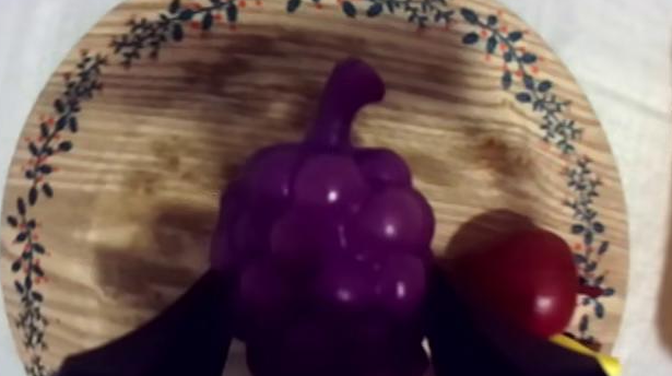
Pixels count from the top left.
How far is the spot at (504, 157) from where the picture was taken?
approximately 16.7 cm
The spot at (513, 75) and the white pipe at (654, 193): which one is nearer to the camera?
I can't find the white pipe in this picture.
Give the pixel coordinates of the small red fruit.
(529, 280)
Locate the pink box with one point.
This image doesn't seem to have a pink box in it.
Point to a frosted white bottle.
I can't tell, because I don't see any frosted white bottle.
Compute the norm of the vector from the spot at (208, 71) to the spot at (399, 49).
approximately 7.7 cm
